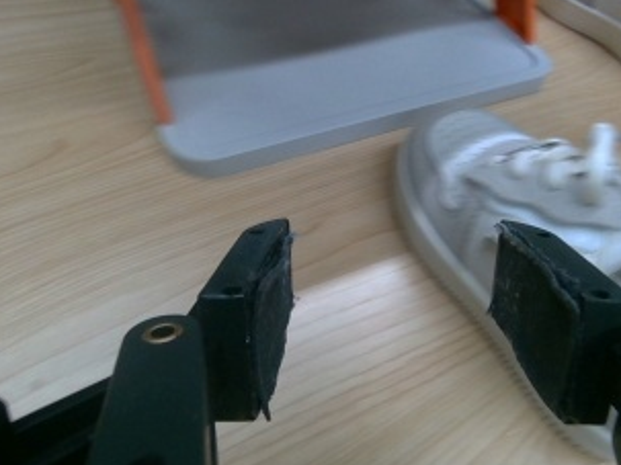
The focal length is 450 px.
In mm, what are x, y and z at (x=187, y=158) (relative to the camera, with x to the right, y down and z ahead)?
(-57, -34, 212)

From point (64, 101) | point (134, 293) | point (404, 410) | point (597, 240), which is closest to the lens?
point (597, 240)

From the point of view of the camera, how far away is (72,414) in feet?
0.21

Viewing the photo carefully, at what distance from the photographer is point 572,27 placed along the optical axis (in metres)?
0.32

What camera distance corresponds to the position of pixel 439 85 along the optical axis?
0.26m

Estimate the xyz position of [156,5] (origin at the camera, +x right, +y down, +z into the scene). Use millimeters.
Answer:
(-95, -141, 283)

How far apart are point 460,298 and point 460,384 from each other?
35mm

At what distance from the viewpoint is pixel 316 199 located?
216mm

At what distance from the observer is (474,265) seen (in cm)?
17.0

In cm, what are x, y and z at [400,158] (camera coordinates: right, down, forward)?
(4.3, -3.5, 20.6)

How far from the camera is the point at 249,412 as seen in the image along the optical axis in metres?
0.07

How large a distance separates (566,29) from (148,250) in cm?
33.4

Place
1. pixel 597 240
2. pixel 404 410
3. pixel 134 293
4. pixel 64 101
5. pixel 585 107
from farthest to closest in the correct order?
pixel 585 107
pixel 64 101
pixel 134 293
pixel 404 410
pixel 597 240

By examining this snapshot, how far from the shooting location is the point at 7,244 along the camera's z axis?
0.19 metres

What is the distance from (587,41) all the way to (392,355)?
0.29m

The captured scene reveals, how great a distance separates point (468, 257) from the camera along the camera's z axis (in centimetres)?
17.1

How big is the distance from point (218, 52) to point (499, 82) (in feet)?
0.55

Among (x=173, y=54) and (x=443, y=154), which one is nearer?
(x=443, y=154)

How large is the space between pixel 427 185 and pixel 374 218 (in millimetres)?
35

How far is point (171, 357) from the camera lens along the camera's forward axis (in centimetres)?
6.2

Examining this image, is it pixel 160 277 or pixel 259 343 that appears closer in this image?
pixel 259 343

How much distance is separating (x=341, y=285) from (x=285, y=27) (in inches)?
7.02

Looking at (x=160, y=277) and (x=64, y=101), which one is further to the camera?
(x=64, y=101)
